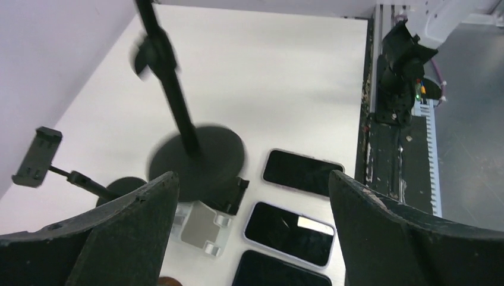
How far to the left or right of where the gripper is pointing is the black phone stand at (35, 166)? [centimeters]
Just about 26.7 cm left.
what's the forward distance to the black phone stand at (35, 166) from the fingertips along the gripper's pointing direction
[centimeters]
About 9.8 cm.
